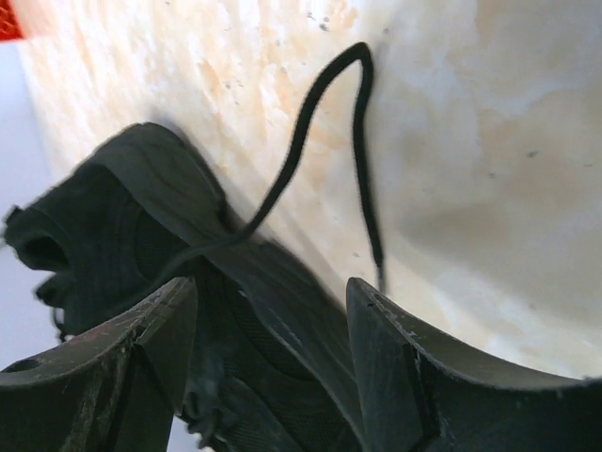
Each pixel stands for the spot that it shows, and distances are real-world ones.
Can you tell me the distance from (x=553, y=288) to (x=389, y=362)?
61 millimetres

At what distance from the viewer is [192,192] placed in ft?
0.779

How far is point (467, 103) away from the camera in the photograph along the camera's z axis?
0.118 m

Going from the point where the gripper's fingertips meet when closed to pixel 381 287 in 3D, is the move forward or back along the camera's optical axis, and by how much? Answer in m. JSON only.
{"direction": "forward", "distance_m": 0.029}

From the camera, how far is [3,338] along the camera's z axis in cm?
73.5

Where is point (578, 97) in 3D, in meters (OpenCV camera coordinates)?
(0.065, -0.030, 0.098)

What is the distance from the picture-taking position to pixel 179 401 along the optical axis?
0.123 meters

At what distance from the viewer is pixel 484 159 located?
0.121 meters

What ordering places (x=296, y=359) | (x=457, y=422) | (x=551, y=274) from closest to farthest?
(x=457, y=422), (x=551, y=274), (x=296, y=359)

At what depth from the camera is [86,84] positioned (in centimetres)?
38.0

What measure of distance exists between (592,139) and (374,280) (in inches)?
3.85

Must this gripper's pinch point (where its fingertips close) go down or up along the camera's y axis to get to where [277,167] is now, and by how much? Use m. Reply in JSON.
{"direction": "up", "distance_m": 0.050}

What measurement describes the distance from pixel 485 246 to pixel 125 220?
0.575ft

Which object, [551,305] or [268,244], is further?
[268,244]

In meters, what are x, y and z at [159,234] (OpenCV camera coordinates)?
(-0.076, 0.004, 0.215)

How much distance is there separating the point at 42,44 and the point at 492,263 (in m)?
0.518

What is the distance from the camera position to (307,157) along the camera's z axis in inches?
7.06

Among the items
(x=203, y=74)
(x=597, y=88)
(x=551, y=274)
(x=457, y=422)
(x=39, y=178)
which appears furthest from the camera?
(x=39, y=178)

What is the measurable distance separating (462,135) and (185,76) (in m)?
0.168

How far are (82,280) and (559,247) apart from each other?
0.690ft

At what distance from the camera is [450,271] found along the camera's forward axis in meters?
0.147

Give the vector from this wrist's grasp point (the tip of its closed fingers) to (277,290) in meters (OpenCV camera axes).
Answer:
(0.000, 0.011, 0.056)

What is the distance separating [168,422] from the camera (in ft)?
0.362

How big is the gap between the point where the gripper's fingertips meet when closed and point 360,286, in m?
0.036

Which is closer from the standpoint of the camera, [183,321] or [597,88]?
[597,88]

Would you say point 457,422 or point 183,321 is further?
point 183,321

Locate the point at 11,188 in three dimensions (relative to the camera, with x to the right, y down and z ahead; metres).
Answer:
(-0.555, -0.071, 0.746)
